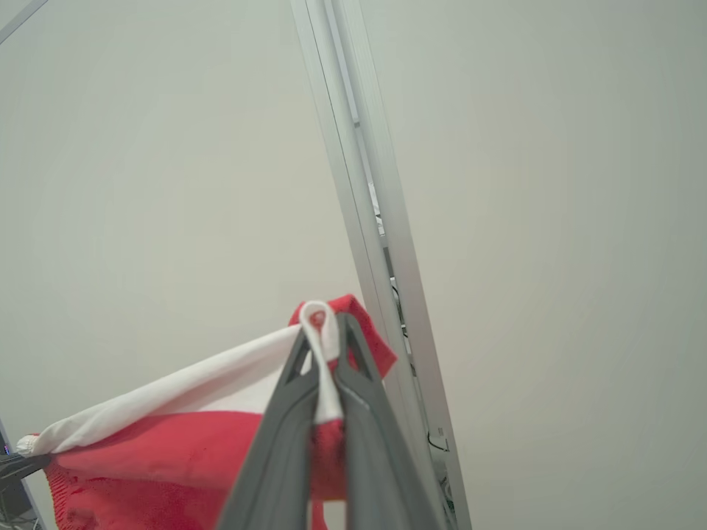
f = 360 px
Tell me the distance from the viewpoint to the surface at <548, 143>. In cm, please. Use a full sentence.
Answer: The range from the camera to the surface at <548, 143> is 36.0 cm.
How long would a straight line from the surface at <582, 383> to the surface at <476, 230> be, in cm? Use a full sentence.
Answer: Measured in 3D, the distance from the surface at <582, 383> to the surface at <476, 230> is 19.9 cm.
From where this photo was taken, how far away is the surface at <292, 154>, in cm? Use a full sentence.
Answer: Looking through the camera, the surface at <292, 154> is about 43.3 cm away.
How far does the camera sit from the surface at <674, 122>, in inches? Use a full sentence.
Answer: The surface at <674, 122> sits 13.1 in from the camera.
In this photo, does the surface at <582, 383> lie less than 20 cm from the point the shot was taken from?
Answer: No.
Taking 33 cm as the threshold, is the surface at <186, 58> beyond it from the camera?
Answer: Yes.
